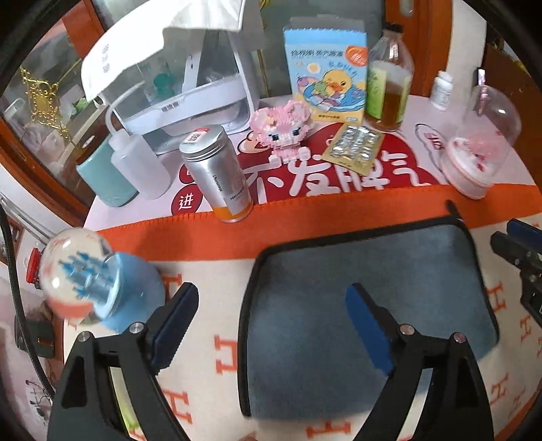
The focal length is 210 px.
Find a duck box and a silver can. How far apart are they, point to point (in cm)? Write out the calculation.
Duck box: pixel (327, 75), depth ~ 24.9 cm
Silver can: pixel (217, 176), depth ~ 20.0 cm
Gap across the image ~ 23.4 cm
Depth gap = 24.9 - 20.0 = 4.9 cm
Straight-line distance = sqrt(gap across the image**2 + depth gap**2) = sqrt(23.4**2 + 4.9**2) = 23.9 cm
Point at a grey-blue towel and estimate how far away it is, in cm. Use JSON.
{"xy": [310, 317], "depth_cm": 18.6}
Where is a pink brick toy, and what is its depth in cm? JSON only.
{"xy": [285, 129], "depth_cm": 24.9}
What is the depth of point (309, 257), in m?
0.22
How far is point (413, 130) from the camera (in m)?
0.30
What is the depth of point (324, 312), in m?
0.19
